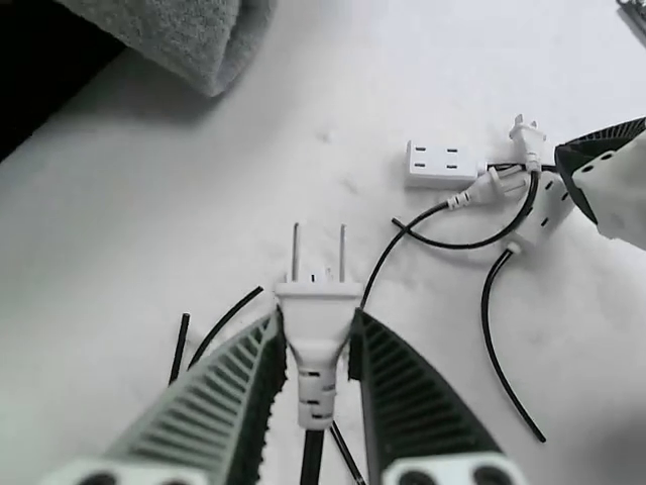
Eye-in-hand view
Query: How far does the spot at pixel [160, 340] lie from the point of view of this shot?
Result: 34.1cm
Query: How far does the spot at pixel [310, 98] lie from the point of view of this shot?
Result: 37.4cm
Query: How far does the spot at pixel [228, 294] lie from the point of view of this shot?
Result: 34.3cm
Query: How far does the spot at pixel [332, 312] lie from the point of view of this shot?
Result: 12.6cm
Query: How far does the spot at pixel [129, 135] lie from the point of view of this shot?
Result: 38.6cm
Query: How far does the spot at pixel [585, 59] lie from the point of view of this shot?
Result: 35.1cm
